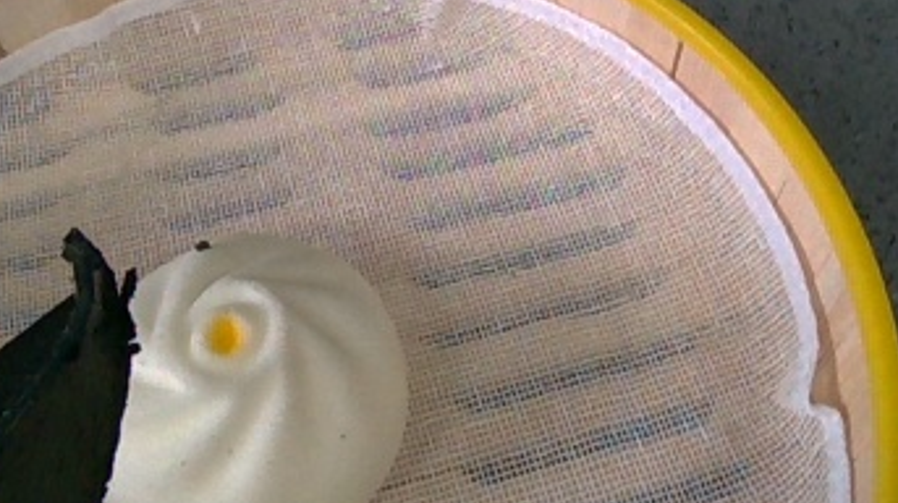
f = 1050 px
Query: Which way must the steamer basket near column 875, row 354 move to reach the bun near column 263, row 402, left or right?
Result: Left.
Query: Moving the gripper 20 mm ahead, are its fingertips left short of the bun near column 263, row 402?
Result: Yes.
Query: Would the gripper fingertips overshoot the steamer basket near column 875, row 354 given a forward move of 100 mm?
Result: Yes.
